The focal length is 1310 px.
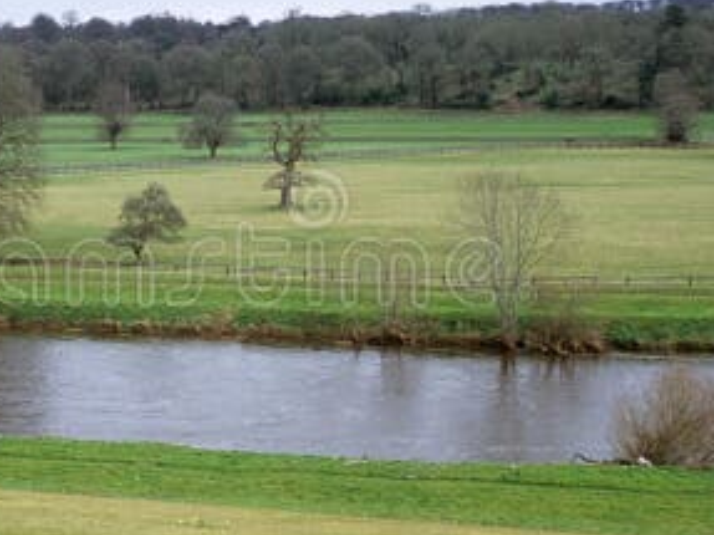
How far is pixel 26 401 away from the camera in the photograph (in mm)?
36939

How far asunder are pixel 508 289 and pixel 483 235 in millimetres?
7436

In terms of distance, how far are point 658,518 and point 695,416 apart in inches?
322

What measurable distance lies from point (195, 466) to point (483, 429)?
35.5 feet

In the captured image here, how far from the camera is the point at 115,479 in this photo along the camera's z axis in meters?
25.4

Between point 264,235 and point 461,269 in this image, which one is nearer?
point 461,269

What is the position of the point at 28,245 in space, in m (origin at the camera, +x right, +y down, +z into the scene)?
(-15.69, -1.05, 61.21)

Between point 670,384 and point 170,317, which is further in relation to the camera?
point 170,317

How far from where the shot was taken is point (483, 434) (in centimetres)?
3511

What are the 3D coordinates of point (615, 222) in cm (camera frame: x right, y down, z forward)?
(1338, -238, 7170)

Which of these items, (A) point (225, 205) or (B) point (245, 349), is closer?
(B) point (245, 349)

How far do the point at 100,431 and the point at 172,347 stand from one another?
12468mm

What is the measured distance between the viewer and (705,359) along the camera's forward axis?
45890mm

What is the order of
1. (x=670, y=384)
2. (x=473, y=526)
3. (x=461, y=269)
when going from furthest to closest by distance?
(x=461, y=269) → (x=670, y=384) → (x=473, y=526)

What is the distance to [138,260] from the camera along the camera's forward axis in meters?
56.3

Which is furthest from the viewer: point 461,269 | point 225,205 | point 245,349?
point 225,205

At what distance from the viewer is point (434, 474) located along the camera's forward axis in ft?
89.1

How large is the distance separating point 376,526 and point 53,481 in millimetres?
7433

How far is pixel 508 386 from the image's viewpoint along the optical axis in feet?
135

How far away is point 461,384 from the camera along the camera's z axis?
41303 millimetres

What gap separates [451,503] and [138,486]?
5.84 meters

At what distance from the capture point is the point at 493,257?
4900cm

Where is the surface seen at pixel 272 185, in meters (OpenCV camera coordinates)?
(-5.18, -4.97, 79.39)
